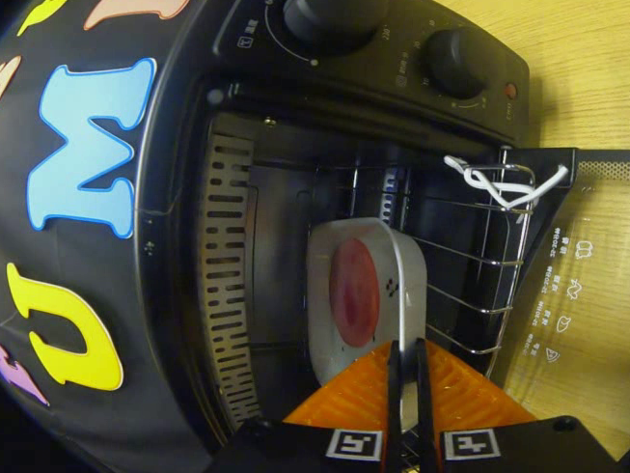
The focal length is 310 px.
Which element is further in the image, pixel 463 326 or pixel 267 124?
pixel 463 326

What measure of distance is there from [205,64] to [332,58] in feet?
0.146

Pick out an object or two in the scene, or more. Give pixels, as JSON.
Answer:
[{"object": "white dish", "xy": [367, 298]}, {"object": "rack", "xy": [463, 268]}, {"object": "toaster oven", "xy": [328, 181]}]

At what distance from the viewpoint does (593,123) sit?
100 mm

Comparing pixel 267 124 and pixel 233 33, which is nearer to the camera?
pixel 233 33

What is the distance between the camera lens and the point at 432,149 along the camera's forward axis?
4.71 inches

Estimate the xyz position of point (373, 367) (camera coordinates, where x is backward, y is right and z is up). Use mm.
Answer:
(-120, 21, -64)

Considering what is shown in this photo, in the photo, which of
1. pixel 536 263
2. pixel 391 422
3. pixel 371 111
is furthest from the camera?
pixel 536 263

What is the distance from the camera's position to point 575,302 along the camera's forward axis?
0.108m

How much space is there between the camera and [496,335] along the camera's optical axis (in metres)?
0.122

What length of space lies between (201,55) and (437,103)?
0.303 feet

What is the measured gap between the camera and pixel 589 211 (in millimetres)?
105

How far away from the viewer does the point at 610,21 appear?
0.232 ft

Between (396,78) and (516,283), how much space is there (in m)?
0.111

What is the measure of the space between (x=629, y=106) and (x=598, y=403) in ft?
0.587

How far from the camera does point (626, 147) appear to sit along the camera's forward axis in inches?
3.29

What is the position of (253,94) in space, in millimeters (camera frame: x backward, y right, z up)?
(-93, -24, 52)

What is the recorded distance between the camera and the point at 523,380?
127 mm
